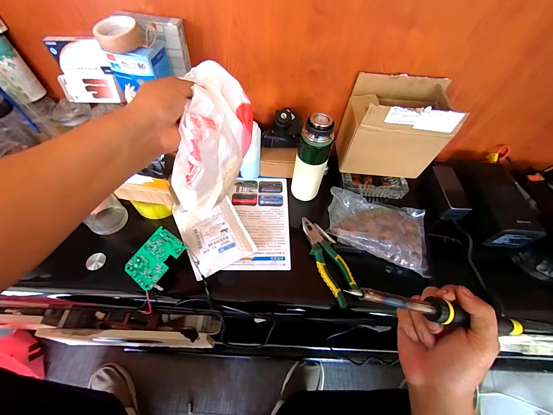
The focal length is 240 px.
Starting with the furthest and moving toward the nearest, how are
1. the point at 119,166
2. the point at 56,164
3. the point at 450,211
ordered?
the point at 450,211, the point at 119,166, the point at 56,164

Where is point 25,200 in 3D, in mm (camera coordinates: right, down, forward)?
(-214, -6, 206)

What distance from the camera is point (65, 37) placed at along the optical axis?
45.2 cm

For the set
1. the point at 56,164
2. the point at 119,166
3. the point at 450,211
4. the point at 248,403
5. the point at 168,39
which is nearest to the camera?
the point at 56,164

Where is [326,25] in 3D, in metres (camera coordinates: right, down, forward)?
(0.090, -0.327, 0.433)

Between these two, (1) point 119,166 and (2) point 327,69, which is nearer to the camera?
(1) point 119,166

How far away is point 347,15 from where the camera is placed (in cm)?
41.9

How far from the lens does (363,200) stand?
0.54 metres

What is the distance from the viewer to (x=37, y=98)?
51.9 centimetres

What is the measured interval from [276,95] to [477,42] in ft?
1.27

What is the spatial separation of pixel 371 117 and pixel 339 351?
23.59 inches

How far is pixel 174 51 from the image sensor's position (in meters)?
0.44

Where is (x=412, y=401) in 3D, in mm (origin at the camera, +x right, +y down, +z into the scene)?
(154, 218, 272)

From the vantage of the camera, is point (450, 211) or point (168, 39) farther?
point (450, 211)

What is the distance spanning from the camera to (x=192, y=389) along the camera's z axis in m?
0.69

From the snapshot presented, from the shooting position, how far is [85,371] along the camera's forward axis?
27.97 inches

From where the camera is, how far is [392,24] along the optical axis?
428 millimetres

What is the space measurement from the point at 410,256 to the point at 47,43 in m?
0.81

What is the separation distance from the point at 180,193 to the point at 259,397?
0.67 m

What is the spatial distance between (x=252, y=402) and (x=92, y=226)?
0.63 metres

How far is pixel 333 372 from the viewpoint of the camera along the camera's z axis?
725 millimetres

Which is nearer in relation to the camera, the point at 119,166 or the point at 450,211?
the point at 119,166

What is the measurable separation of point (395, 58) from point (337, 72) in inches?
4.36
